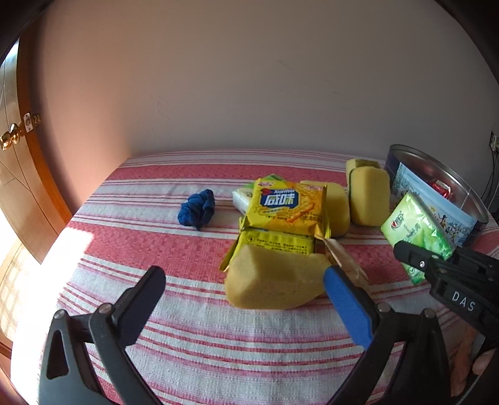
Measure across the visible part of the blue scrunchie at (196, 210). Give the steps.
True span: about 3.6 cm
Opposite edges: (183, 203), (214, 213)
Span in the image = sqrt((214 - 183)^2 + (213 - 203)^2) = 33 px
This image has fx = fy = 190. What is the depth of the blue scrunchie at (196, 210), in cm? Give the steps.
Distance from the camera = focal length * true span / span in the image = 190 * 3.6 / 33 = 20.7 cm
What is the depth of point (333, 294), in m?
0.091
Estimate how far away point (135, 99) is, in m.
0.317
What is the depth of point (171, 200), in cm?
25.0
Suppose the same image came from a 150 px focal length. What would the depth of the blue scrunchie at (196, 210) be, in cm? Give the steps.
Distance from the camera = focal length * true span / span in the image = 150 * 3.6 / 33 = 16.4 cm
